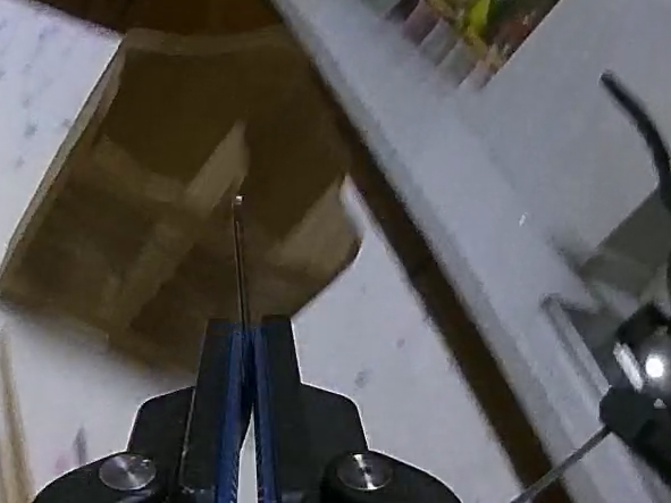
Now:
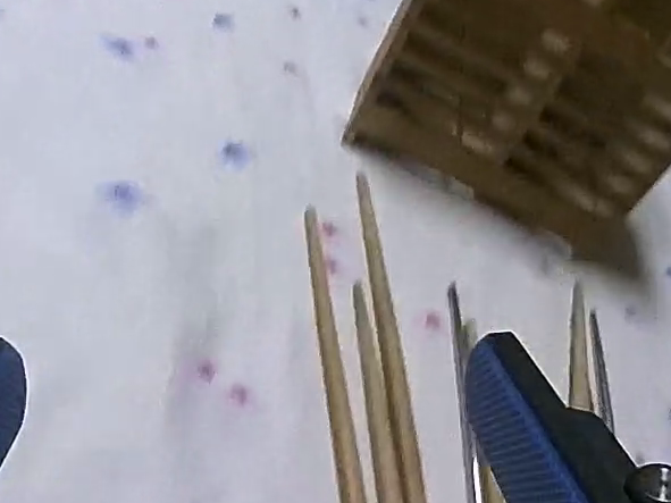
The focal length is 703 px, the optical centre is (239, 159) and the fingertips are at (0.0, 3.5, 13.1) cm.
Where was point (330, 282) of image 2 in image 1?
out of view
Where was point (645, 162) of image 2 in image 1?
[273, 309]
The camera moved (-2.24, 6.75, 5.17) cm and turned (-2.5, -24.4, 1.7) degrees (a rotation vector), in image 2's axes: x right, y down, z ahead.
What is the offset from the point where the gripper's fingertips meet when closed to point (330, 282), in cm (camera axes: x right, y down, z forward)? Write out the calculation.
Same point in image 1: out of view, so can't triangulate
Depth ≈ 26.0 cm
Right of the camera = (x - centre x) * depth / focal length = (330 - 239) * 26.0 / 703 = 3.4 cm
Down from the camera = (y - centre y) * depth / focal length = (282 - 159) * 26.0 / 703 = 4.5 cm
From the fingertips = (right, down, depth) - fingertips = (3.4, 4.5, 26.0) - (0.0, 3.5, 13.1) = (3.4, 1.0, 12.9) cm
Would closing now pinch that exact spot? no
